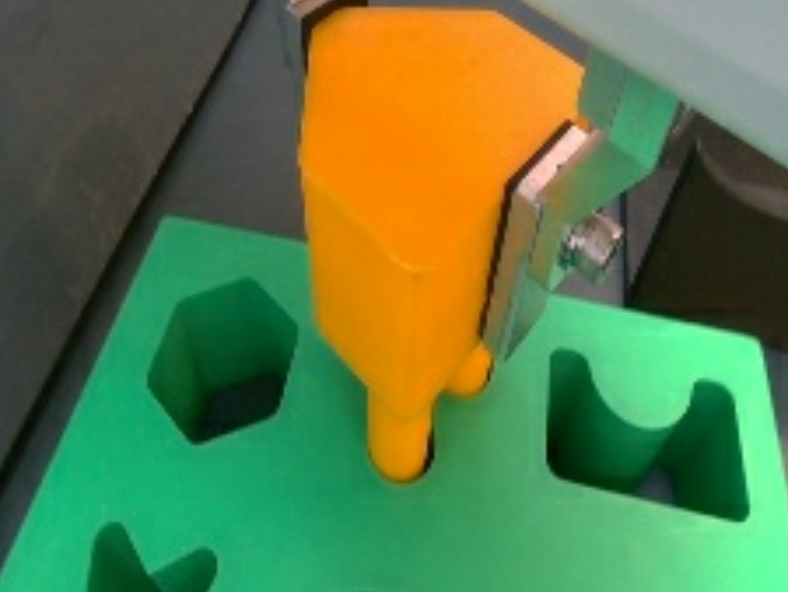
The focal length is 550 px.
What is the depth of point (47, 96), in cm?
25.1
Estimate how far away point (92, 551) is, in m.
0.161
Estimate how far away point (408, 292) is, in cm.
10.4
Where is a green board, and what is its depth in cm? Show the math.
Location: (530, 576)
Opposite edges: (36, 502), (786, 502)
Span in pixels = 786 - 36 = 750 px
Physical span ~ 22.9 cm
Distance = focal length * physical span / span in pixels = 550 * 22.9 / 750 = 16.8 cm
